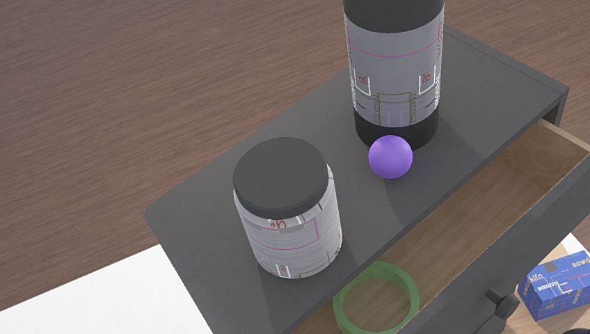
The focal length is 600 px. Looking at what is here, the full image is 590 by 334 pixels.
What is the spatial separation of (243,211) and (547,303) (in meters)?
0.740

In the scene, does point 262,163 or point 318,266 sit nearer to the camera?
point 262,163

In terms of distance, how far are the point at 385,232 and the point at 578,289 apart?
0.622 metres

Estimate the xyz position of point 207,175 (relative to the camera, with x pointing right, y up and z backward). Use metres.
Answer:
(-0.093, -0.009, -0.639)

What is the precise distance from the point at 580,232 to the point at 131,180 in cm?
169.8

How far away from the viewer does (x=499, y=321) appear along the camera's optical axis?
0.994 metres

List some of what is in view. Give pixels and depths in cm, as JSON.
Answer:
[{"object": "ball", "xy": [390, 156], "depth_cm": 56.9}, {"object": "box", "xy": [556, 286], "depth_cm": 102.6}, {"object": "jar", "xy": [288, 207], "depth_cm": 46.3}]

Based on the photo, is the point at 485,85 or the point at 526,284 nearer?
the point at 485,85

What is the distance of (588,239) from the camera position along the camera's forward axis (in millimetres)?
1992

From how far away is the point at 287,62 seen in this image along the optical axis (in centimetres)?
279.0

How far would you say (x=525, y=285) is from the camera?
1.063 meters

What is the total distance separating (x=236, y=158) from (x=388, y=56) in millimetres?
210

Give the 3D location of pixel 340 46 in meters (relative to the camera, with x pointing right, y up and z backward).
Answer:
(0.213, 0.561, -2.804)

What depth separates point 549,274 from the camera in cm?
104.2

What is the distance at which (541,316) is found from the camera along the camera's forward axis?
41.73 inches

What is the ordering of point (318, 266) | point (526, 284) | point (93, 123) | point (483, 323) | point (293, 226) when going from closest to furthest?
1. point (293, 226)
2. point (318, 266)
3. point (483, 323)
4. point (526, 284)
5. point (93, 123)

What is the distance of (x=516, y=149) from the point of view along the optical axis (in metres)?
0.725

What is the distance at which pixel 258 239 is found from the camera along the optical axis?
50.2 centimetres
